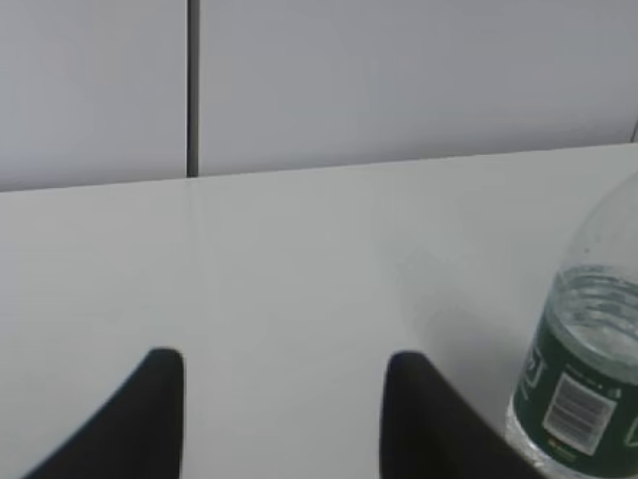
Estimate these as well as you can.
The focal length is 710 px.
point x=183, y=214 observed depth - 47.2 centimeters
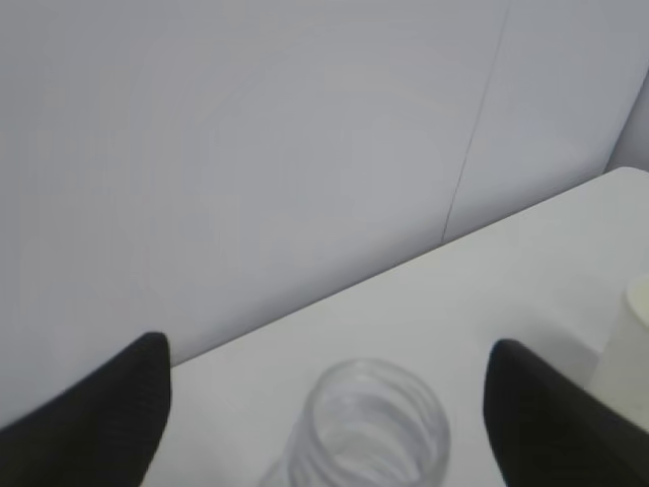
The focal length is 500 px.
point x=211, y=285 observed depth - 33.0 centimeters
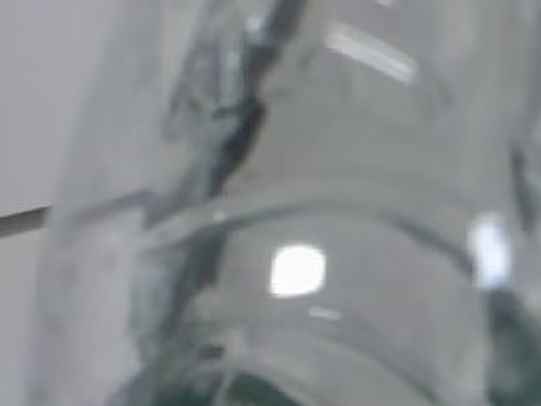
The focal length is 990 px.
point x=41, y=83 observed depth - 39.4 centimeters
